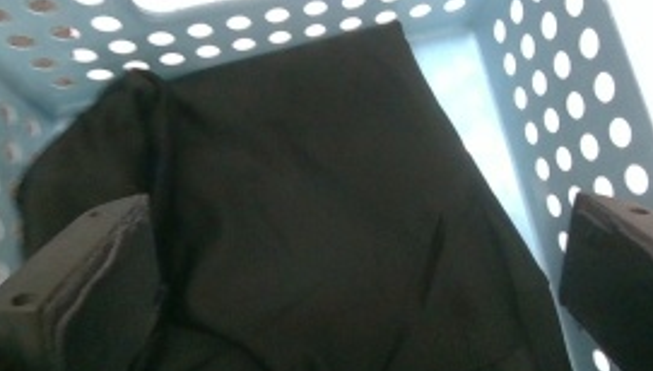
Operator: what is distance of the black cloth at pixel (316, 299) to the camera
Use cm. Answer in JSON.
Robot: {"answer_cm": 21.2}
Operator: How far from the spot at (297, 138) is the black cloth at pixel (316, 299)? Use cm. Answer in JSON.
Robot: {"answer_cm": 6.8}
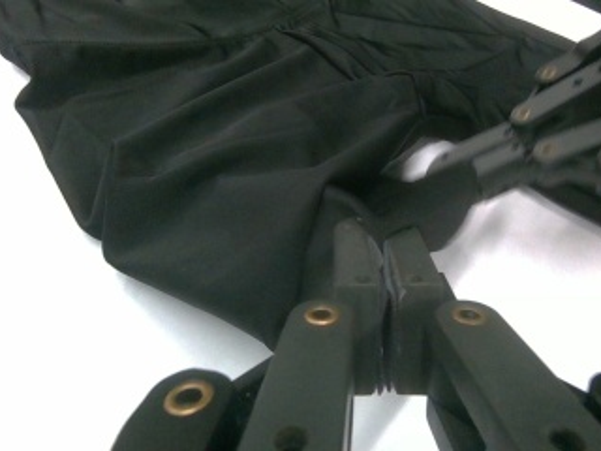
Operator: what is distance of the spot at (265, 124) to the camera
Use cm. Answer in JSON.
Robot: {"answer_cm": 19.6}
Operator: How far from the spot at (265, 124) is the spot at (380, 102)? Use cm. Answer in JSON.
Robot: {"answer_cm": 6.7}
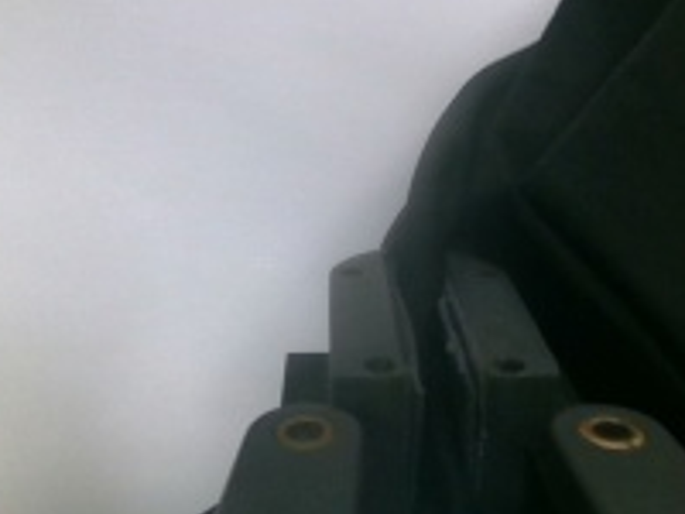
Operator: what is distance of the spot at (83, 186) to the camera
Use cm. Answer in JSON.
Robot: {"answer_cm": 14.6}
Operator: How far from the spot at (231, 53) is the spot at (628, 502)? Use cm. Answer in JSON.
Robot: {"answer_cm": 13.3}
